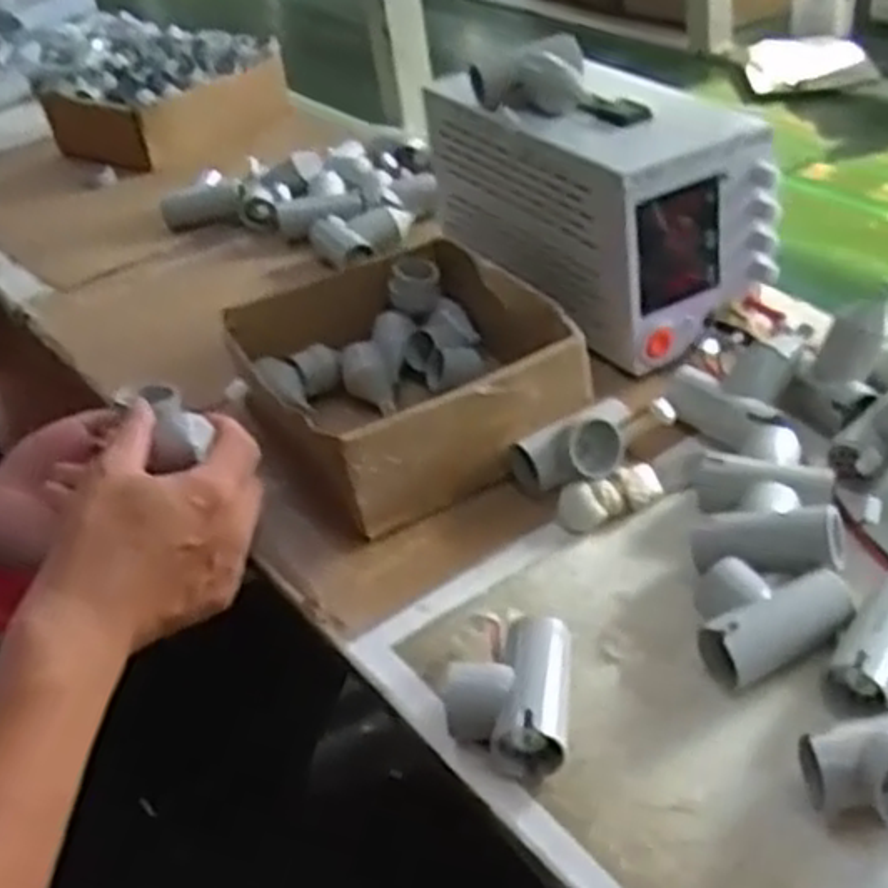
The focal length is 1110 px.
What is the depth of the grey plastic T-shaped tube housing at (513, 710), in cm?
53.0
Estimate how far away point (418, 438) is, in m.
0.698
